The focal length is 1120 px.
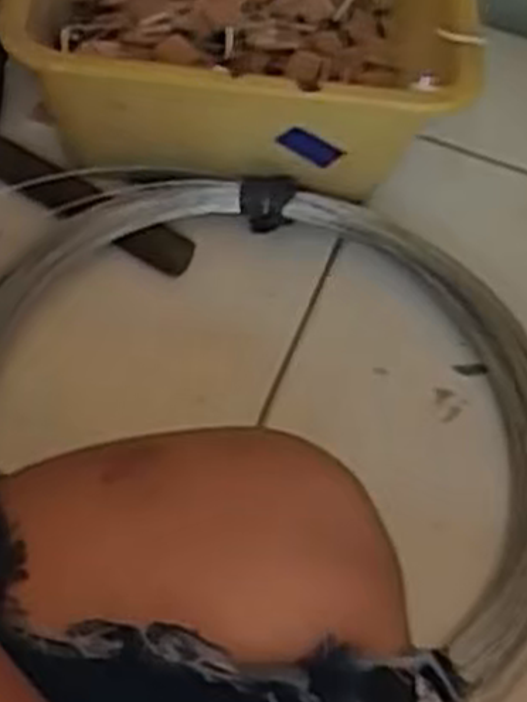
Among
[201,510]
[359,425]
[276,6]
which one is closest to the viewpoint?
[201,510]

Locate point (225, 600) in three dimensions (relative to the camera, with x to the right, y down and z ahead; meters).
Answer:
(-0.013, 0.086, 0.389)

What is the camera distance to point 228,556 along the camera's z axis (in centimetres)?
39.5

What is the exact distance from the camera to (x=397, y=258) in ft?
2.25

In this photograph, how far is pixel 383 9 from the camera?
2.517 ft

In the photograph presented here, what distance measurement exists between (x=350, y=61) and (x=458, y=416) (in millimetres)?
251

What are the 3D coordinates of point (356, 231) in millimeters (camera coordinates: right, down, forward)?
(56, -73, 686)

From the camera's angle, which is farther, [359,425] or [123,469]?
[359,425]

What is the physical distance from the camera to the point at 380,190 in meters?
0.73

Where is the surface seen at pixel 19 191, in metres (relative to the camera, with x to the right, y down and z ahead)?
(-0.151, -0.099, 0.683)

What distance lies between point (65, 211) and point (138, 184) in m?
0.05

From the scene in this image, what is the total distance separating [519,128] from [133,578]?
53.7cm

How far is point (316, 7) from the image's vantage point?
757 mm

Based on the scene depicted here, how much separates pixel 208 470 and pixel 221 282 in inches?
10.56

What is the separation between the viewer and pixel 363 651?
406mm

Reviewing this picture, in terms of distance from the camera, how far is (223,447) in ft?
1.47

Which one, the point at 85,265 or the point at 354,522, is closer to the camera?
the point at 354,522

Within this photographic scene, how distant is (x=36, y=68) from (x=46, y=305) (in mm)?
137

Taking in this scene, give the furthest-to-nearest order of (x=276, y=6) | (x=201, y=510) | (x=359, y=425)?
(x=276, y=6) > (x=359, y=425) > (x=201, y=510)

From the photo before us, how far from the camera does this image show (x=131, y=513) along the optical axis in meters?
0.41

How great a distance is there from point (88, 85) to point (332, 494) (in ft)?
0.94

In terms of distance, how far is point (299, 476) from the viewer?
432mm
